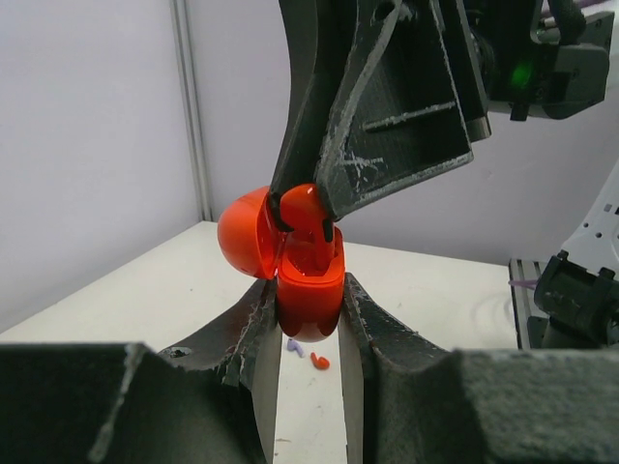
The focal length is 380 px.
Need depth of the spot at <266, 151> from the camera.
869 mm
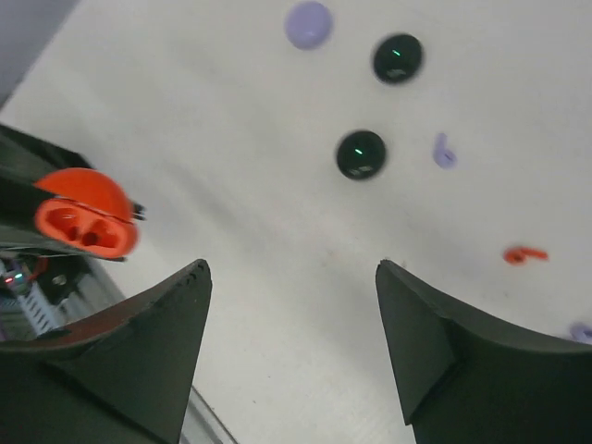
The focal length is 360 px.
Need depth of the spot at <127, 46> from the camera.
490 mm
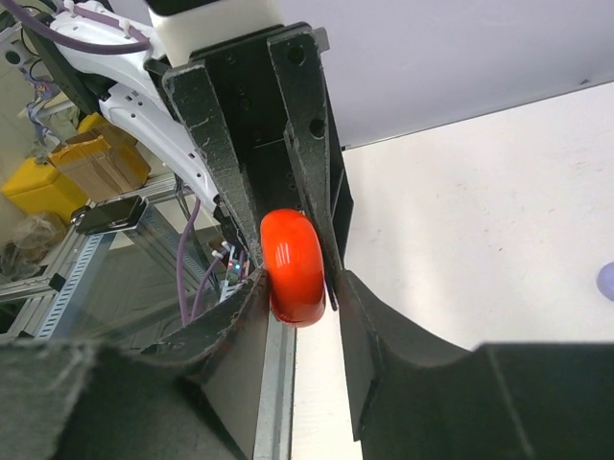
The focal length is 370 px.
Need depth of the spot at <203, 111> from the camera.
170 mm
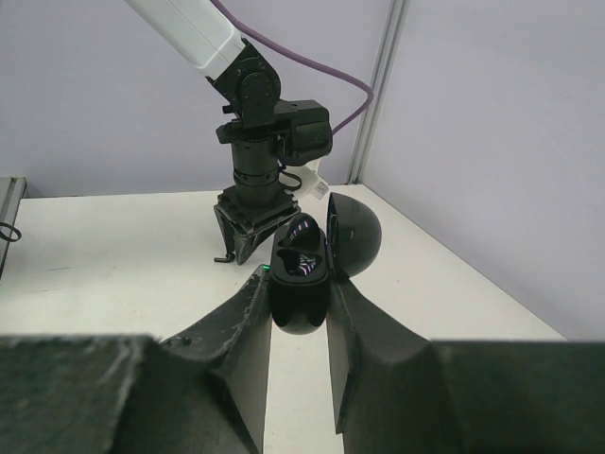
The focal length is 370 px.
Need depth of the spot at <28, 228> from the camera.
536 mm
